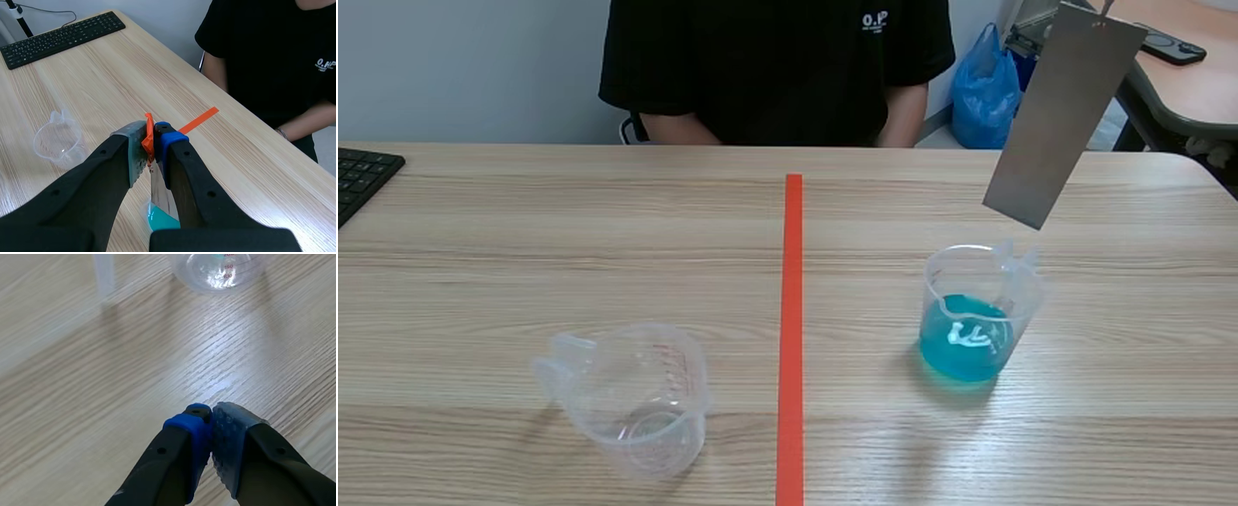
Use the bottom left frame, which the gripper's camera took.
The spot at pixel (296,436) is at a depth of 18 centimeters.
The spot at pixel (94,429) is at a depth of 21 centimeters.
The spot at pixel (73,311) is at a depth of 26 centimeters.
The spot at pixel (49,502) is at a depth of 19 centimeters.
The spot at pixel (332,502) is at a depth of 7 centimeters.
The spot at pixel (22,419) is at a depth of 22 centimeters.
